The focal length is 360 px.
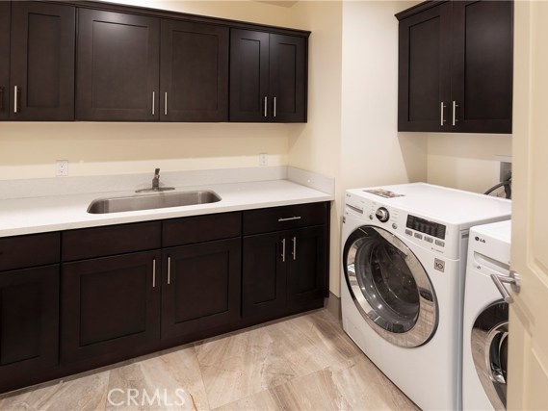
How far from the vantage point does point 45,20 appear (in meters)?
2.06

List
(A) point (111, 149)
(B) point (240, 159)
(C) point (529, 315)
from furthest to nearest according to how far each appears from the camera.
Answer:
(B) point (240, 159) > (A) point (111, 149) > (C) point (529, 315)

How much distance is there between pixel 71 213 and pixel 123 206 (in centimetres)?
53

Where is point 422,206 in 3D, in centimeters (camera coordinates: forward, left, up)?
(187, -77, 0)

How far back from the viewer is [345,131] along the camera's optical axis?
8.17 ft

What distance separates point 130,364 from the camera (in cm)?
214

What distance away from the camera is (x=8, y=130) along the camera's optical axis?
2312mm

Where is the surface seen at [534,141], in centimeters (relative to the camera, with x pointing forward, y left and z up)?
(83, -60, 15)

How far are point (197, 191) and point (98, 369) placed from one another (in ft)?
4.35

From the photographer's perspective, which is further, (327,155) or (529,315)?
(327,155)

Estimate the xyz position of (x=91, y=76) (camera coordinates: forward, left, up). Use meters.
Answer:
(2.21, 1.11, 0.79)

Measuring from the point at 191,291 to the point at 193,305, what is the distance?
95 mm

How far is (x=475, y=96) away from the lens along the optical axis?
2041mm

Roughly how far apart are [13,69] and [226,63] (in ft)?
4.14

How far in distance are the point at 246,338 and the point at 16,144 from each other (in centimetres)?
195

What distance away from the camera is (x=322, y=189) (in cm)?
271

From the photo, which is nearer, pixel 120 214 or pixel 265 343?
pixel 120 214

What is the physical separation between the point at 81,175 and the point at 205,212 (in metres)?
1.04

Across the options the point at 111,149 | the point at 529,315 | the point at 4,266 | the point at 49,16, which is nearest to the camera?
the point at 529,315

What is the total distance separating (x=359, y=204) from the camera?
2.15 metres

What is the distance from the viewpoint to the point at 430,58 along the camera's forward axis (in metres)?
2.32

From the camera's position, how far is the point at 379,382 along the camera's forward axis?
1.99m

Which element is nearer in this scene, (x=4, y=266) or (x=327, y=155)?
(x=4, y=266)
